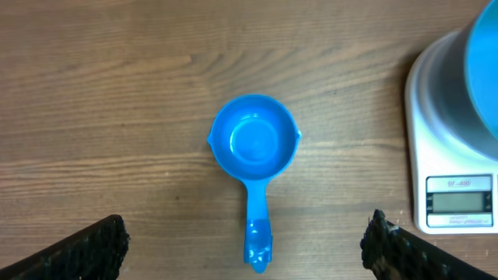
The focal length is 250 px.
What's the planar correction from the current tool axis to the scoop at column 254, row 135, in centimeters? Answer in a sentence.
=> Shift 0.6 cm right and 5.2 cm down.
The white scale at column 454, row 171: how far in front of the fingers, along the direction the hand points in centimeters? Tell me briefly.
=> 15.2 cm or so.
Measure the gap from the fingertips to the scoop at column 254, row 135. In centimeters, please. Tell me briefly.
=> 20.2 cm, roughly.
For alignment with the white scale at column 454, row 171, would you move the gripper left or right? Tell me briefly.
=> Right, as far as I can tell.
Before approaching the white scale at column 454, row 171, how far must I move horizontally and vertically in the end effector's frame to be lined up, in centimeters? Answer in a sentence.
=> Move 21.5 cm right and 7.3 cm down.
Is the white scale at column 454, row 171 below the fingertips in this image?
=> No.
